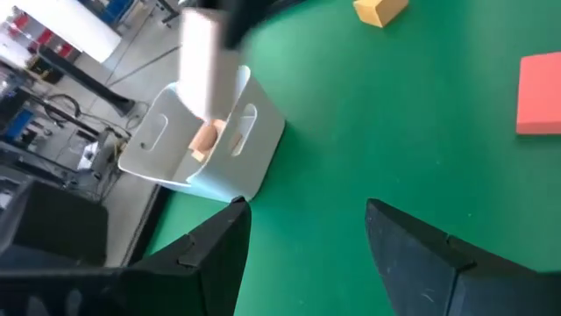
quick check: the block at column 538, row 115 left or right of the tool tip
Reply in plain English.
Answer: right
wrist cam: the block at column 538, row 115 above or below the jaws' center line, how far
Reply in plain English.
Answer: That's 2.0 centimetres up, gripper frame.
